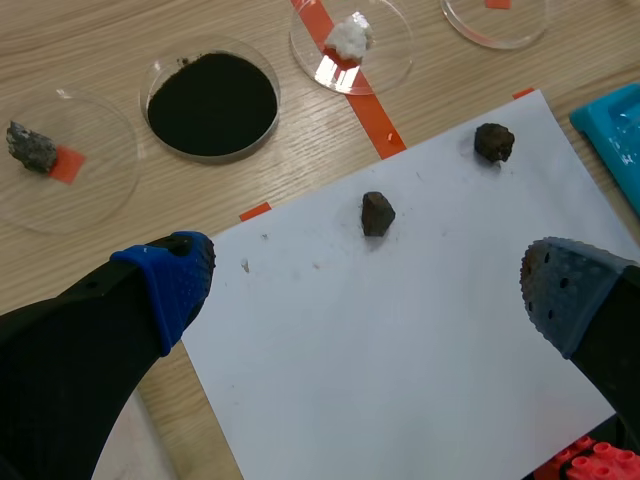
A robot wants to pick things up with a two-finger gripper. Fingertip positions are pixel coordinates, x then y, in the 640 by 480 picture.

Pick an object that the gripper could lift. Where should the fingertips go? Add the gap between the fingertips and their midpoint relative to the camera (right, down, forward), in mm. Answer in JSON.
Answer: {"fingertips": [[3, 147], [72, 161]], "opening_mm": 40, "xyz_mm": [-171, -56, 233]}

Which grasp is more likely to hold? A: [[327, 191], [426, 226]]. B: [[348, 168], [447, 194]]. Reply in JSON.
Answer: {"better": "A", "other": "misses"}

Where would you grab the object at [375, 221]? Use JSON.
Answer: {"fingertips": [[345, 215], [407, 216]]}

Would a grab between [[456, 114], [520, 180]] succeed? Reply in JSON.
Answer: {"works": true}

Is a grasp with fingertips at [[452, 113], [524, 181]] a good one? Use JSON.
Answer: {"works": true}

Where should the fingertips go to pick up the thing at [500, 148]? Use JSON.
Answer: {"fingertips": [[479, 120], [498, 172]]}

